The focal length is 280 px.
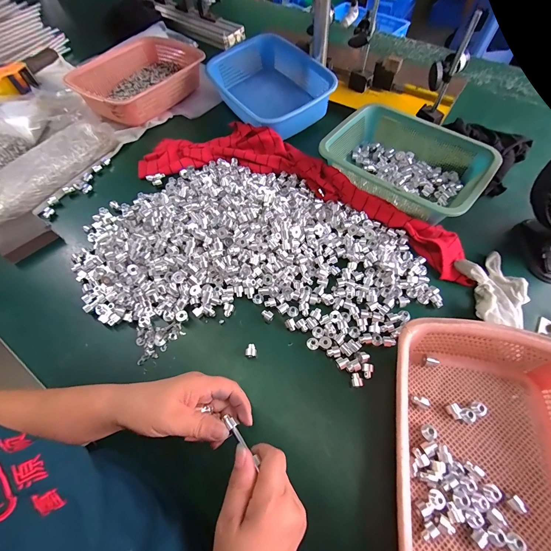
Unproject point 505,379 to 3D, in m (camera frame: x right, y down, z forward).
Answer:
(0.301, 0.136, 0.364)

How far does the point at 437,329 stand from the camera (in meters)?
0.340

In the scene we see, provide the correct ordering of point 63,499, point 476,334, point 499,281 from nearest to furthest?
point 63,499 → point 476,334 → point 499,281

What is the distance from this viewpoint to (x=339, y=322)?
401 mm

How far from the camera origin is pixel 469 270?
16.81 inches

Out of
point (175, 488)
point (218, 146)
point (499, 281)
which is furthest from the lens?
point (218, 146)

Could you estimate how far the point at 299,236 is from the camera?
466mm

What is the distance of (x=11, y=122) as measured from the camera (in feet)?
1.897

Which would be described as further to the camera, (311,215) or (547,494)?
(311,215)

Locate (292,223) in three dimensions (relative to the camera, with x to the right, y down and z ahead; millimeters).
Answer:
(29, -90, 477)

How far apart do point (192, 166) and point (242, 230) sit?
0.221 metres

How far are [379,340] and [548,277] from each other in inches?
11.77

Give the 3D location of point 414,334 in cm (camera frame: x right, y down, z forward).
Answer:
(16.7, 7.1, 33.5)

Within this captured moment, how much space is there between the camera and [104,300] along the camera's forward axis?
0.426 meters

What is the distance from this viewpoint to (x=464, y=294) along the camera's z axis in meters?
0.426

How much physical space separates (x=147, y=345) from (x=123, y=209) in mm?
274

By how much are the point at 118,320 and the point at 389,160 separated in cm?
56.9

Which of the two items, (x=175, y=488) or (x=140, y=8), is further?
(x=140, y=8)

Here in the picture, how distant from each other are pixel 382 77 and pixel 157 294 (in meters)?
0.695

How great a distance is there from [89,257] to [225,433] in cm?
36.7

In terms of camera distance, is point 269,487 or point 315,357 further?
point 315,357

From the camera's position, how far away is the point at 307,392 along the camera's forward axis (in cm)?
37.3

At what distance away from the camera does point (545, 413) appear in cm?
33.8
